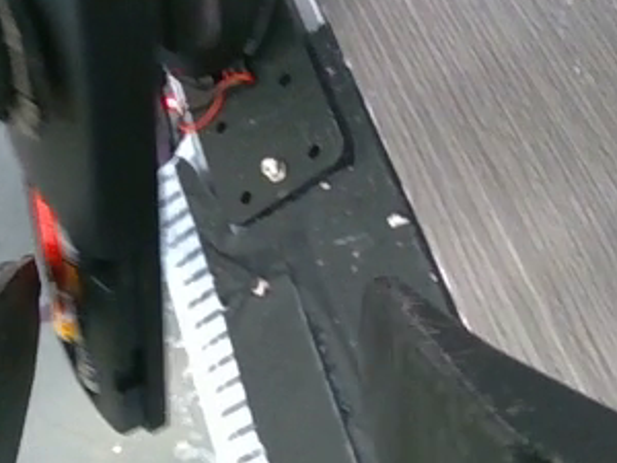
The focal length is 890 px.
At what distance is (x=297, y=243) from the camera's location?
15.56 inches

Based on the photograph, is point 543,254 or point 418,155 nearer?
point 543,254

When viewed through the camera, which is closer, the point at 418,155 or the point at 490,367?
the point at 490,367

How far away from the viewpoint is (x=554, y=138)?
34.1cm

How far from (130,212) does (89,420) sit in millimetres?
367

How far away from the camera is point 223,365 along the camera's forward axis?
1.330 feet

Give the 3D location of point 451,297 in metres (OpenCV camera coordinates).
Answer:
(0.054, 0.025, 0.354)

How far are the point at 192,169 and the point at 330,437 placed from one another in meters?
0.15

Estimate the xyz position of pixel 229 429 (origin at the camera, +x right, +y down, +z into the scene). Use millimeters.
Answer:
(-36, 87, 397)

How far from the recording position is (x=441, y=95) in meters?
0.37

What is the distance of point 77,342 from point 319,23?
299 millimetres

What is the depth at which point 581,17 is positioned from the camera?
0.34m

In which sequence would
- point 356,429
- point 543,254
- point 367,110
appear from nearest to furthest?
point 543,254 → point 356,429 → point 367,110

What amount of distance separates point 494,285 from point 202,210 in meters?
0.15

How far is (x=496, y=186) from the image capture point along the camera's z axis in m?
0.35

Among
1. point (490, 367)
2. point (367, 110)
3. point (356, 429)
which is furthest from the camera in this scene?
point (367, 110)

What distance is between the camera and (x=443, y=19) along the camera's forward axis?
1.233 feet

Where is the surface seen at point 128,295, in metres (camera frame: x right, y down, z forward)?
(-0.024, 0.008, 0.116)

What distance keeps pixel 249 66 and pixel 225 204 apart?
6.7cm

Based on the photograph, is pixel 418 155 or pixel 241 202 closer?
pixel 418 155

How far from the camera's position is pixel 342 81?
1.309 feet

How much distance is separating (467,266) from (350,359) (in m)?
0.06

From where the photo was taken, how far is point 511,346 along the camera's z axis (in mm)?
337
